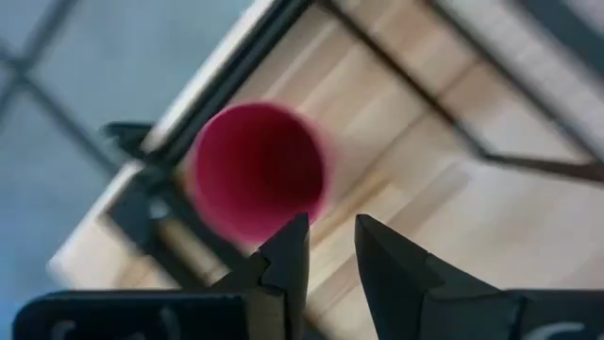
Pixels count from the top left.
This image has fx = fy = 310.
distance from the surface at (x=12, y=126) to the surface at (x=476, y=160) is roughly 187 centimetres
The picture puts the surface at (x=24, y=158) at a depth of 139 centimetres.
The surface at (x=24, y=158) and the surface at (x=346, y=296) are 173 centimetres apart.
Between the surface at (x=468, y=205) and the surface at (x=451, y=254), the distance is 5 centimetres.
